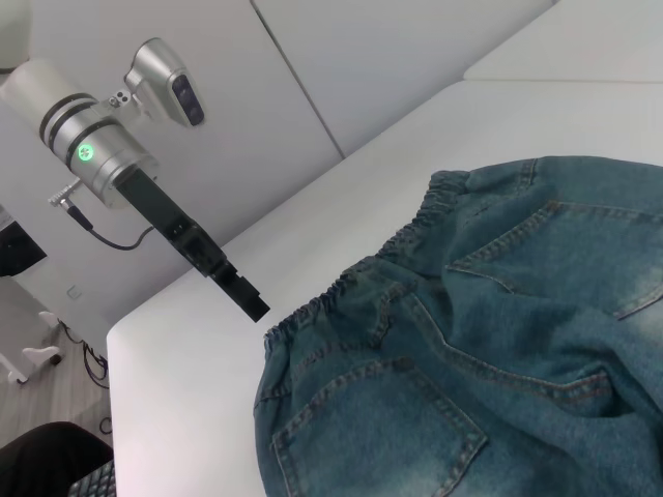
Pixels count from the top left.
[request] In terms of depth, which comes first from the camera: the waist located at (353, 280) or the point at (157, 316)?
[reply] The waist located at (353, 280).
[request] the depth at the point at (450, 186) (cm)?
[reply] Roughly 56.4 cm.
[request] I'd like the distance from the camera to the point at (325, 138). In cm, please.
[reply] Roughly 84.3 cm.
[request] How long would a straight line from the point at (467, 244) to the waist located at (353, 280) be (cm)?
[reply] Roughly 10.1 cm.
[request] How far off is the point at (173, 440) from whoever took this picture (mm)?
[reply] Roughly 513 mm.
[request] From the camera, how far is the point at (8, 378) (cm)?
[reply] Roughly 284.7 cm.
